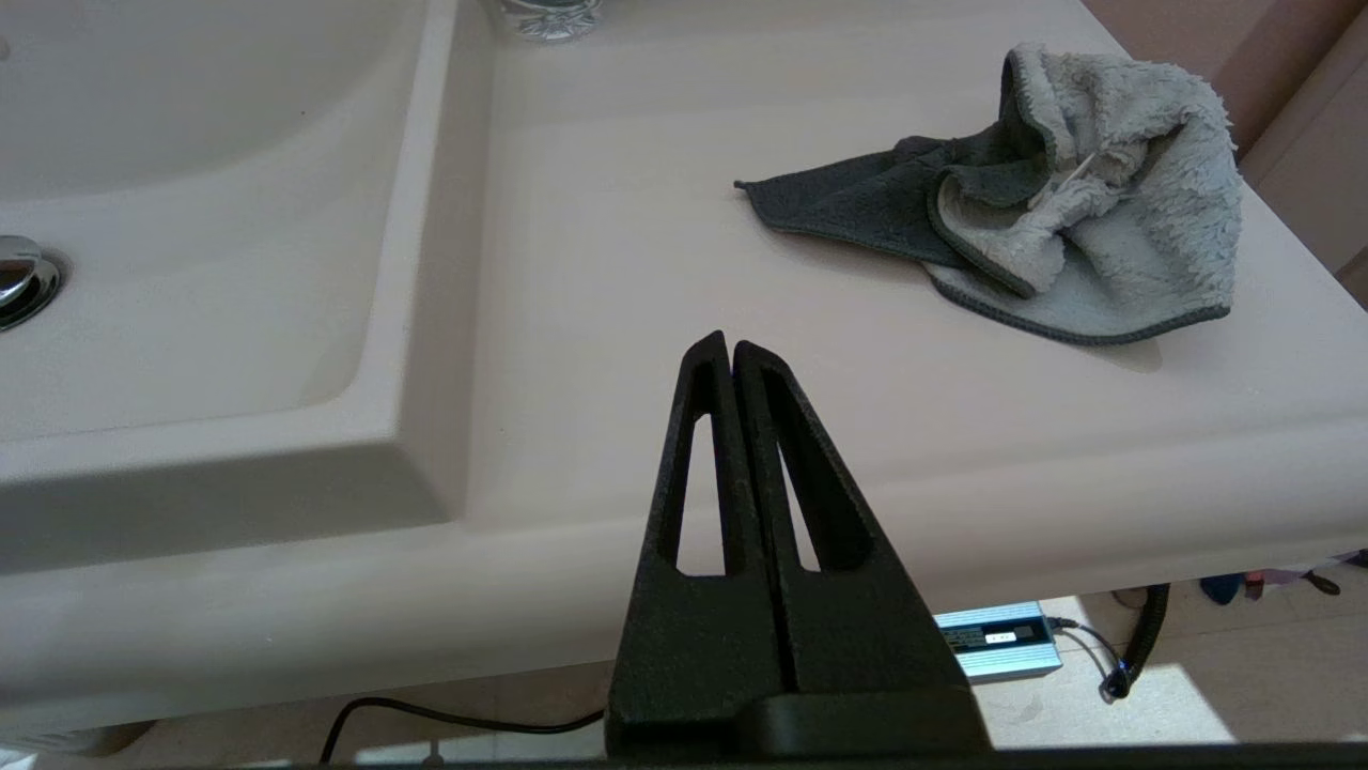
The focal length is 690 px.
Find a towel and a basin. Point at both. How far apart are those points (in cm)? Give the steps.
Towel: pixel (1061, 215), depth ≈ 28.1 cm
Basin: pixel (235, 372), depth ≈ 33.0 cm
Difference across the image ≈ 37.7 cm
Depth difference = 33.0 - 28.1 = 4.9 cm
Straight-line distance = √(difference across the image² + depth difference²) = √(37.7² + 4.9²) = 38.0 cm
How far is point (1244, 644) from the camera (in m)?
0.99
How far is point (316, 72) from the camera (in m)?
0.41
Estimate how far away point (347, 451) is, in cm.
21.2
